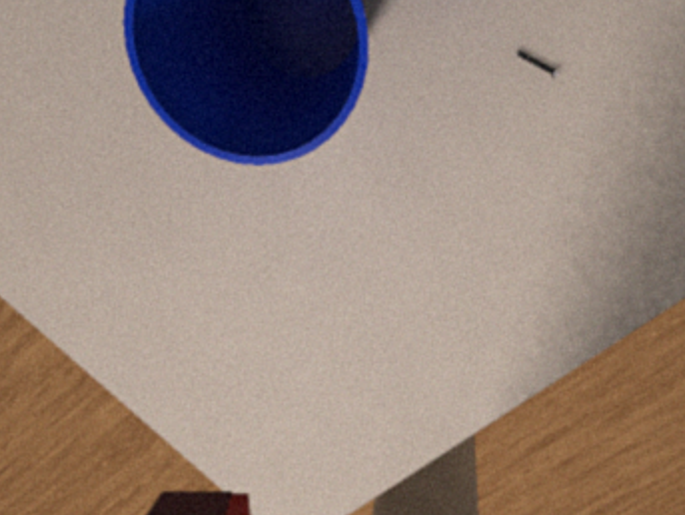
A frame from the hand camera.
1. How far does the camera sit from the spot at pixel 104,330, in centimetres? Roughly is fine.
Its depth is about 41 centimeters.
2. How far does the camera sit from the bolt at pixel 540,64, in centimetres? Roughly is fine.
Its depth is about 33 centimeters.
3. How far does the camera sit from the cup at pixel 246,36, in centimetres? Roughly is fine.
Its depth is about 33 centimeters.
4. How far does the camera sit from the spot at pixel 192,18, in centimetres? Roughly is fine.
Its depth is about 28 centimeters.
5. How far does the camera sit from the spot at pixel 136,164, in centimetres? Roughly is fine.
Its depth is about 37 centimeters.
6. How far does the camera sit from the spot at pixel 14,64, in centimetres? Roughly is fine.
Its depth is about 36 centimeters.
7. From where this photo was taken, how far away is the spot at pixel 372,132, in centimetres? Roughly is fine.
Around 35 centimeters.
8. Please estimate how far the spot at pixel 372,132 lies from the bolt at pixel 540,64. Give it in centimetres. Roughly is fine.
approx 8 centimeters
